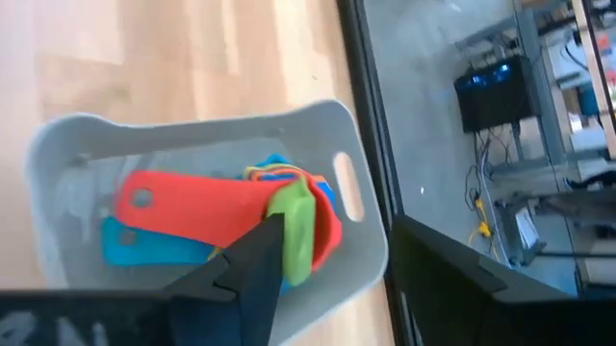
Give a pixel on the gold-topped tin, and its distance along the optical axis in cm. Not found
Tell me if the spot at pixel (x=20, y=262) is nearer to the camera than 39 centimetres. Yes or no? Yes
Which is more close to camera, the red cup at (x=207, y=206) or the spot at pixel (x=578, y=246)? The red cup at (x=207, y=206)
